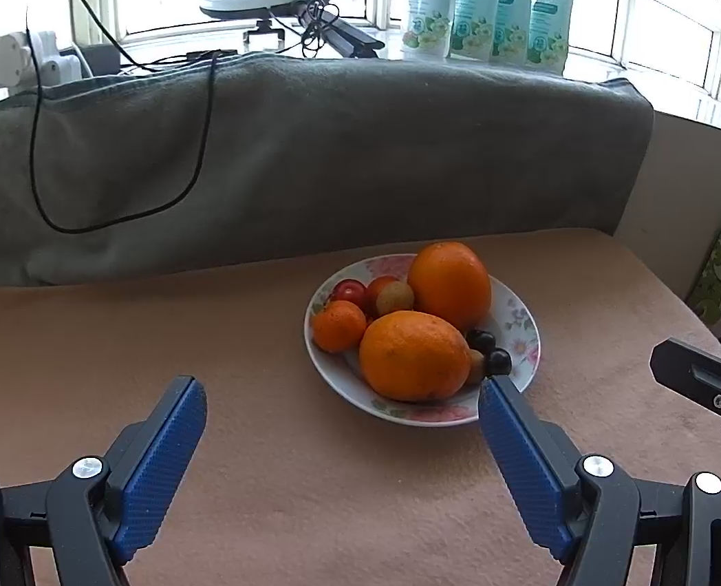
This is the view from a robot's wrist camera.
How far is the point at (201,2) away from the point at (437,146) in mm?
Answer:
Approx. 449 mm.
What's the camera's distance to the point at (135,412) in mm?
Answer:
Approx. 262 mm.
Estimate depth: the point at (201,2). (Unit: mm)
Answer:
Approx. 489 mm.
Let me know the depth of the point at (622,41). (Unit: mm)
Answer:
Approx. 1048 mm.
If I drew a straight line from the point at (622,41) to the point at (355,300), how long would it be in mm?
Answer:
Approx. 1452 mm.
